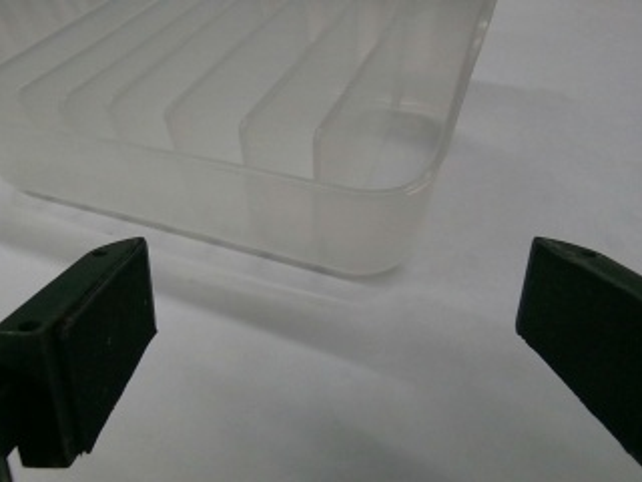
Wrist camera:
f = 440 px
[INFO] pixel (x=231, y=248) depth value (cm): 19
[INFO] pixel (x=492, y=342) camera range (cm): 16
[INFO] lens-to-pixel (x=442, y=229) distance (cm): 19
